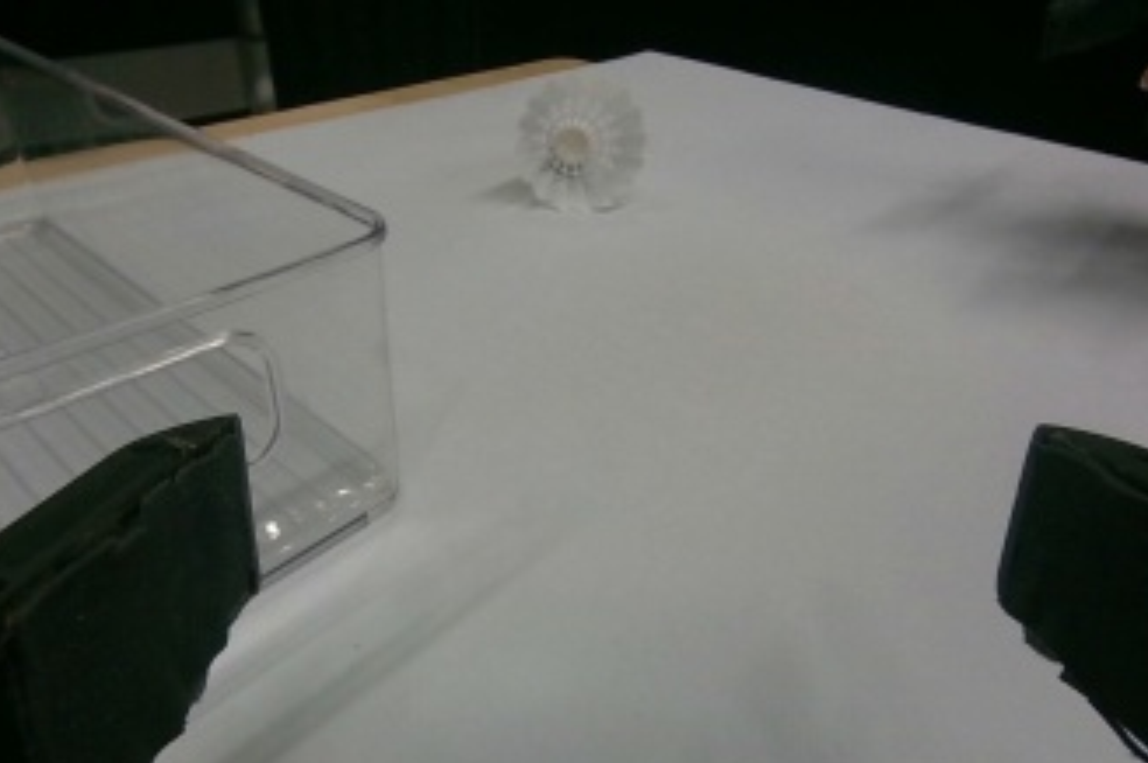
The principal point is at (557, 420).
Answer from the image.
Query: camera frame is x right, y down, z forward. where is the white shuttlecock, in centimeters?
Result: (1.4, -14.8, 37.3)
